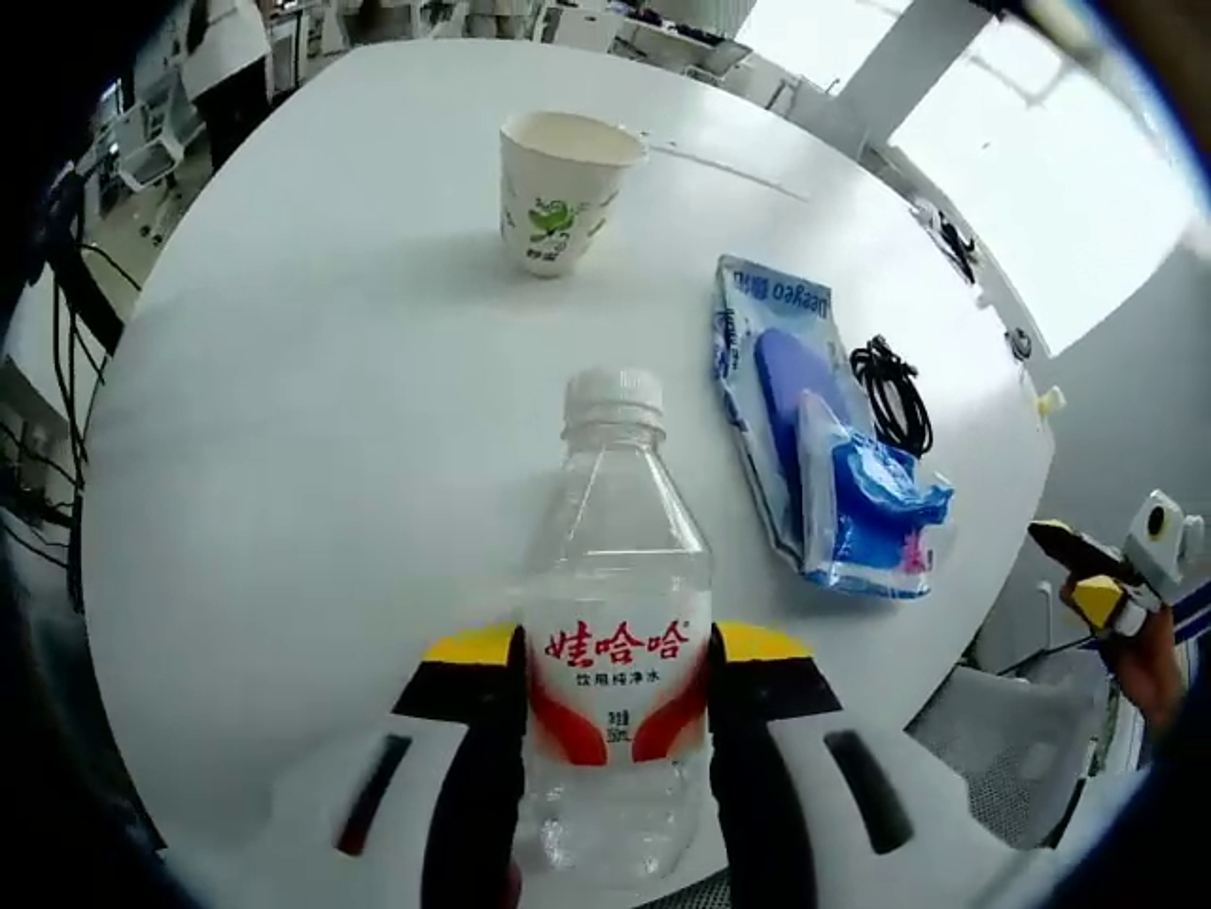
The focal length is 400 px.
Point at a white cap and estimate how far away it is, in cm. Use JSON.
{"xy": [602, 396], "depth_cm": 12.5}
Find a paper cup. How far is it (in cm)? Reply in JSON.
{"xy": [564, 161], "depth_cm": 13.7}
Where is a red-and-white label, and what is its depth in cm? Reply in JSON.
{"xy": [615, 673], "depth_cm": 8.3}
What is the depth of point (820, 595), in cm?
19.2
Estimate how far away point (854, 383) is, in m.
0.254
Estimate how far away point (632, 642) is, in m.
0.085
